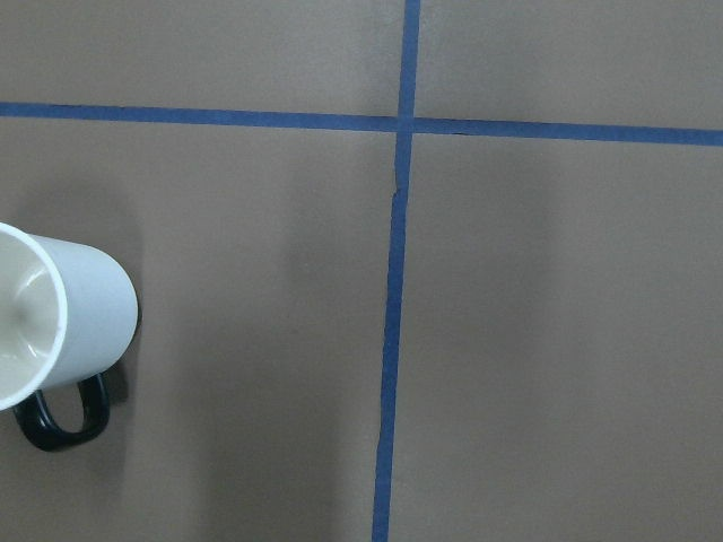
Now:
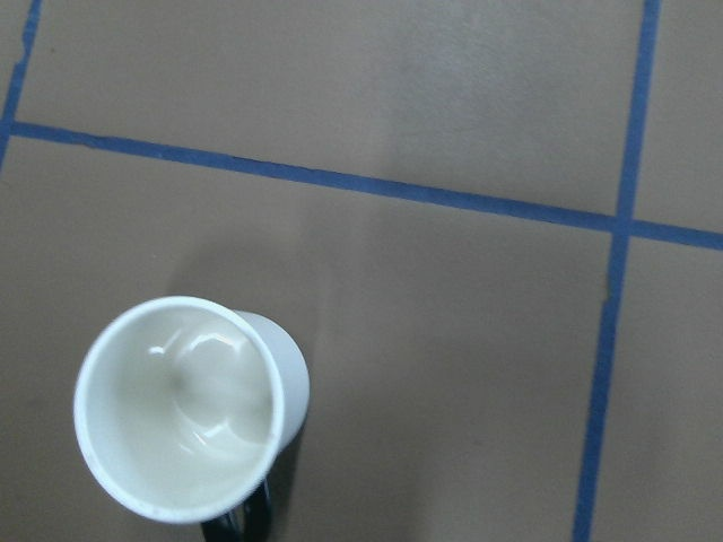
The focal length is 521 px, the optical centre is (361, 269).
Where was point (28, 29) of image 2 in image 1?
out of view
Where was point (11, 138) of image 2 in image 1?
out of view
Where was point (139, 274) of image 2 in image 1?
hidden
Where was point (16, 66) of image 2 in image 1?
out of view
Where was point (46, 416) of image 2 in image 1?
out of view
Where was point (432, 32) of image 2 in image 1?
out of view
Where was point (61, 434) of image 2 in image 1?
out of view
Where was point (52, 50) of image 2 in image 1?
out of view
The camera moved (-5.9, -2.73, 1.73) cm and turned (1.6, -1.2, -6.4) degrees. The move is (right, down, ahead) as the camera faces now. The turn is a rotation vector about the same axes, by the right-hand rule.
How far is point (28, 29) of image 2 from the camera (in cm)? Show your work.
Same point in image 1: out of view, so can't triangulate
Depth ≈ 35.5 cm
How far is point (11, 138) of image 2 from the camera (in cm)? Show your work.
Same point in image 1: out of view, so can't triangulate
Depth ≈ 34.9 cm
